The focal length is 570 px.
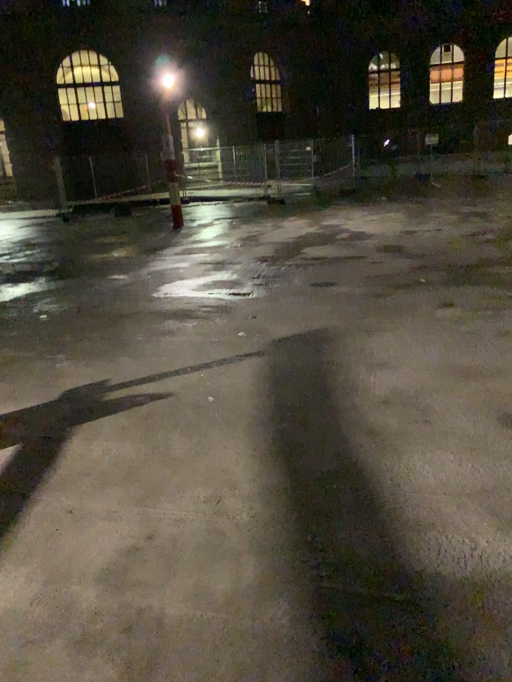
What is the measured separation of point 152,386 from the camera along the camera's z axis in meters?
3.29

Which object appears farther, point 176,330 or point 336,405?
point 176,330

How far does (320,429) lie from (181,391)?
911 mm

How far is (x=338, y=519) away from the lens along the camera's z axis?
6.57ft

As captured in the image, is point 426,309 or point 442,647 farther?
point 426,309

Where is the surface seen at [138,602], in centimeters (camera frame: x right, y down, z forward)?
(-35, 82, 172)

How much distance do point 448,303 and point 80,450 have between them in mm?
3162

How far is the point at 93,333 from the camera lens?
449cm

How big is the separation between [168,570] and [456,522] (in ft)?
3.22

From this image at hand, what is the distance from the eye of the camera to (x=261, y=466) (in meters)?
2.38

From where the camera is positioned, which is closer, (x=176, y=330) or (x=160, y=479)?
(x=160, y=479)

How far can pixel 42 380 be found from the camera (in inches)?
139

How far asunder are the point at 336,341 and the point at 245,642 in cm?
247

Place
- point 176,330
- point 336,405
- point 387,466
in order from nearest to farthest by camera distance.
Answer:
point 387,466, point 336,405, point 176,330

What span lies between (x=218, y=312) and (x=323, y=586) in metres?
3.35

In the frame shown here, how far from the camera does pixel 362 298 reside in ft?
16.3

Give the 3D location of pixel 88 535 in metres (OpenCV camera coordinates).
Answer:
(-0.60, 0.73, 2.04)

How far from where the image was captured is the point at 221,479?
231cm

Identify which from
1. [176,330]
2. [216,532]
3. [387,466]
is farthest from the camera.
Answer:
[176,330]

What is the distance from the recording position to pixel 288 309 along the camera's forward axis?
189 inches

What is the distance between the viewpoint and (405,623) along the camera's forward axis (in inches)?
61.6

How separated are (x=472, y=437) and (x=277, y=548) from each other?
41.6 inches

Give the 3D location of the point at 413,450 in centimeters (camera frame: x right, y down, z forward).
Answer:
(66, 49, 237)
